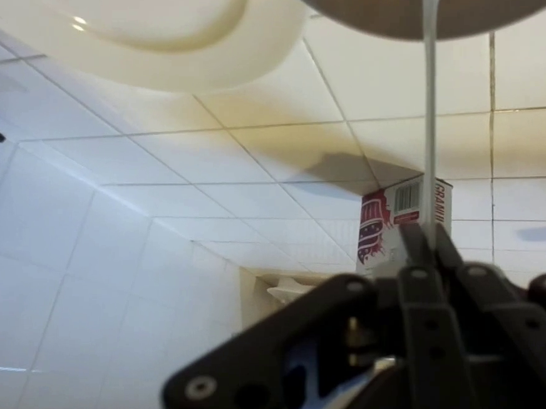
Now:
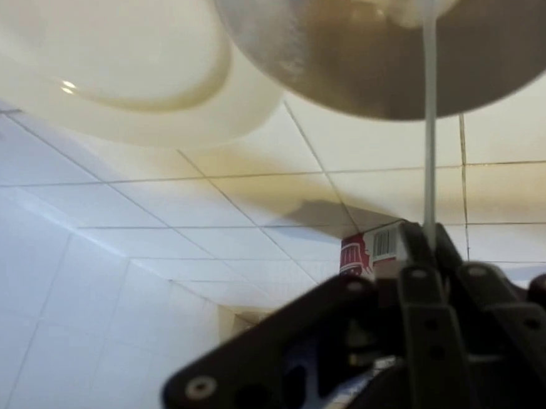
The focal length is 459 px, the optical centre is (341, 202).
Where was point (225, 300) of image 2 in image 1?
[246, 262]
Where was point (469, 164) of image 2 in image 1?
[498, 110]
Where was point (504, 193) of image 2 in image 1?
[534, 143]
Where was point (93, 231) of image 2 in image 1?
[115, 189]
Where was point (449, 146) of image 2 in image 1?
[477, 90]
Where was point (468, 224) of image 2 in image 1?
[494, 178]
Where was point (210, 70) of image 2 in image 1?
[226, 2]
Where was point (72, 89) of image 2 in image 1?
[83, 25]
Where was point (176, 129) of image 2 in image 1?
[193, 71]
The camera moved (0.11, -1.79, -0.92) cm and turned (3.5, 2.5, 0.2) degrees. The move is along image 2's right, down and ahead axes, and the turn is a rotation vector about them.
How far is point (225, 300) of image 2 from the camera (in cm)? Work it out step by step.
In image 1: (246, 262)
Lens distortion: small
Corrected for the turn = (246, 262) rotated by (-3.5, -2.5, -0.2) degrees = (224, 292)
Disparity in y = 292 − 300 = -8 px, too small to triangulate
Depth ≈ 86.3 cm
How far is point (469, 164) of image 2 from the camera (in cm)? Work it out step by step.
In image 1: (498, 110)
Lens distortion: small
Corrected for the turn = (498, 110) rotated by (-3.5, -2.5, -0.2) degrees = (474, 139)
Disparity in y = 139 − 164 = -25 px
Pixels from centre = 139 − 202 = -63 px
Depth = (focal length × move down − pixels from centre × move ahead) ÷ disparity = (459 × (-1.79) − (-63) × (-0.92)) ÷ (-25) = (-821.61 − 57.96) ÷ (-25) = -879.57 ÷ (-25) = 35.2 cm
